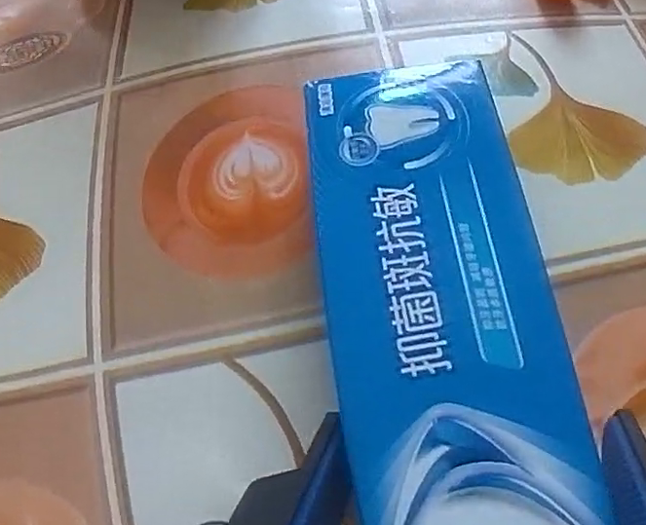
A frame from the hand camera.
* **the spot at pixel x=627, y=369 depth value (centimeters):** 13.8
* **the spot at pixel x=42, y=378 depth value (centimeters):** 15.3
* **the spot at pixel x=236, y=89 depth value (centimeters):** 19.2
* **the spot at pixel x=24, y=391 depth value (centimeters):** 15.1
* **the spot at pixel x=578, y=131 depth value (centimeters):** 17.4
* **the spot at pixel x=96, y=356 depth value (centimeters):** 15.4
